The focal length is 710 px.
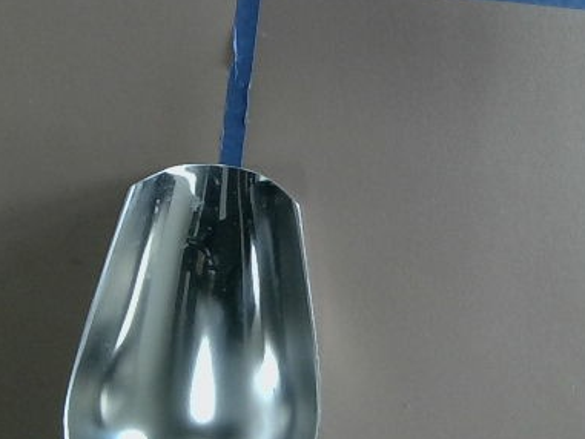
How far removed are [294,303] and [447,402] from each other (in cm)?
8.4

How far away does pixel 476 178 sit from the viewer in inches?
12.14

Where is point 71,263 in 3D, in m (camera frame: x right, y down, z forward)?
(-0.096, 0.019, 0.310)

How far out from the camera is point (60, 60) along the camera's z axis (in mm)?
305

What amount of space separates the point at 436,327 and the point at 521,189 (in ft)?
0.231

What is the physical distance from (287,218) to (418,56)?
0.091 metres

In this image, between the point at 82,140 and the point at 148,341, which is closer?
the point at 148,341

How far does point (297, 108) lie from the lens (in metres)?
0.306

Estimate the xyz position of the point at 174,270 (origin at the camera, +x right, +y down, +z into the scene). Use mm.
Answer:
(-48, 21, 291)

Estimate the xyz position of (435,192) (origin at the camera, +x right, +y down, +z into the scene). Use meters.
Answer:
(0.062, -0.012, 0.309)

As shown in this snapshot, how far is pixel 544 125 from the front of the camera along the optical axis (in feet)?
1.007

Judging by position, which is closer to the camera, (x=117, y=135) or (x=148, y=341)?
(x=148, y=341)

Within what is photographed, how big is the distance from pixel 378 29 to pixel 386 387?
6.13 inches

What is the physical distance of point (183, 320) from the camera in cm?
28.8

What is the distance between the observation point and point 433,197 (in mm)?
309

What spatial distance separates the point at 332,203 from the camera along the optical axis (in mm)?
309

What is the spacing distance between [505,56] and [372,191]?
82 mm

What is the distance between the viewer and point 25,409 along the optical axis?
1.030ft

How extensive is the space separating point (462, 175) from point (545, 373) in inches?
3.69

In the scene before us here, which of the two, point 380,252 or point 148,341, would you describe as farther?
point 380,252

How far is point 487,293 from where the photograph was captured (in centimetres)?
31.1
